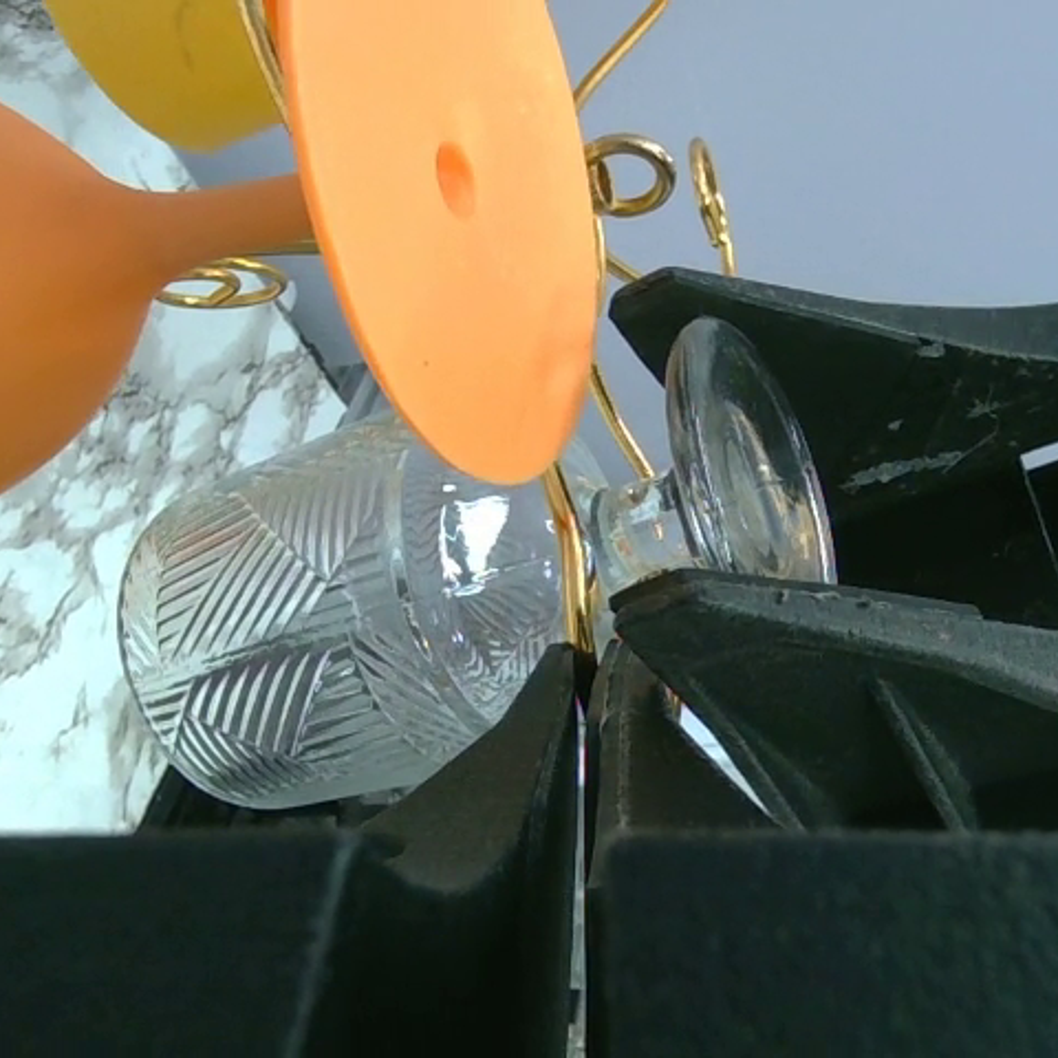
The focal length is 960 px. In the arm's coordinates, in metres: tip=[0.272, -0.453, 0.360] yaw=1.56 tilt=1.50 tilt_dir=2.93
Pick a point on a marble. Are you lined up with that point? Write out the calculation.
Marble: pixel (12, 750)
Spot straight below the gripper: (595, 661)
Error right in the picture ≈ 0.156 m, after correcting for the viewing angle (in raw pixels, the point is left of the landing spot)
Error up in the picture ≈ 0.061 m, after correcting for the viewing angle (in raw pixels, the point is below the landing spot)
Picture right, in the arm's axes = (cos(yaw), sin(yaw)) = (cos(1.56), sin(1.56)) = (0.011, 1.000)
Picture up, in the arm's axes = (-sin(yaw), cos(yaw)) = (-1.000, 0.011)
Move = error right · picture right + error up · picture up = 0.156 · (0.011, 1.000) + 0.061 · (-1.000, 0.011) = (-0.059, 0.157) m
New position = tip + move = (0.272, -0.453) + (-0.059, 0.157) = (0.213, -0.296) m
Length of the move = √((-0.059)² + 0.157²) = 0.168 m
Lined up (within 0.02 m)? 0.168 ≥ 0.02, so no
